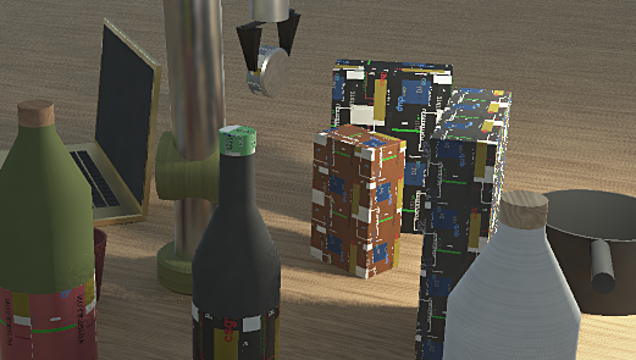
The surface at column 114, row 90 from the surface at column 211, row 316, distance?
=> 0.82 m
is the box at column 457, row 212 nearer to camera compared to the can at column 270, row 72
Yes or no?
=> yes
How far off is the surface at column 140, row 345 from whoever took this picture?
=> 1.11 m
